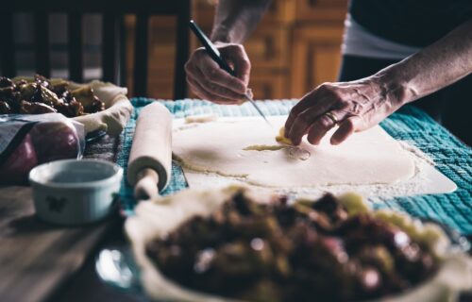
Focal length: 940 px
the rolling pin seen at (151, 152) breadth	0.05 m.
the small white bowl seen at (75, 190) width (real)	0.10 m.
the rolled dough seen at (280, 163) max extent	0.35 m.
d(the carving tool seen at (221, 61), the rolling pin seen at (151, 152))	0.34 m.
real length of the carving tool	0.21 m.
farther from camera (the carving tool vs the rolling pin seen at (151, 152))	The carving tool.
